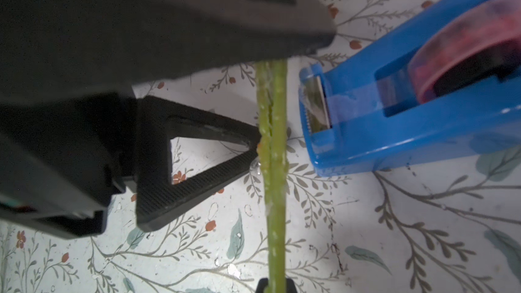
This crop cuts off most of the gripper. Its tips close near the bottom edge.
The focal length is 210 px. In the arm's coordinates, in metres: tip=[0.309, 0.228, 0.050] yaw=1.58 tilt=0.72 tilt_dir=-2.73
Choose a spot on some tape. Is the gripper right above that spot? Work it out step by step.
Tape: at (482, 35)
Spot straight below the gripper: (296, 271)
Offset right in the image ≈ 0.079 m
Offset up in the image ≈ 0.088 m
Image right, in the arm's axes = (cos(yaw), sin(yaw)) = (cos(1.58), sin(1.58)) = (-0.009, 1.000)
Image up, in the arm's axes = (-sin(yaw), cos(yaw)) = (-1.000, -0.009)
Move = offset right * image right + offset up * image up = 0.079 * (-0.009, 1.000) + 0.088 * (-1.000, -0.009) = (-0.089, 0.078) m
New position = tip + move = (0.309, 0.228) + (-0.089, 0.078) = (0.220, 0.306) m
Distance to move = sqrt((-0.089)^2 + 0.078^2) = 0.118 m
Lined up (within 0.02 m)? 0.118 >= 0.02, so no
